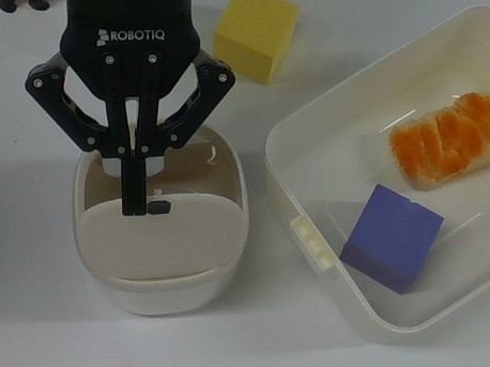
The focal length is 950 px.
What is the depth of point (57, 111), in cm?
56.7
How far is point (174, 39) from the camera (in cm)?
56.9
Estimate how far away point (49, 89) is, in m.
0.564
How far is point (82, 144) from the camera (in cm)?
57.3
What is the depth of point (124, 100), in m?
0.574
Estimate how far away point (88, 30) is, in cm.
56.2
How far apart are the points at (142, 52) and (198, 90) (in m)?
0.042
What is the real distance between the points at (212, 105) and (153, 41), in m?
0.053
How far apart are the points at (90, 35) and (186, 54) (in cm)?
5.8
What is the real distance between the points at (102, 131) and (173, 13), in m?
0.091
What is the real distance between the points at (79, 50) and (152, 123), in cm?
6.2
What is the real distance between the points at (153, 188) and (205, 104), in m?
0.063
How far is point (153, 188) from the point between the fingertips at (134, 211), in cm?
2.1
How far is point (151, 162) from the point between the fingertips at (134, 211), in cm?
3.6
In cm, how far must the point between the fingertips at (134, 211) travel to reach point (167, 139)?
5.3
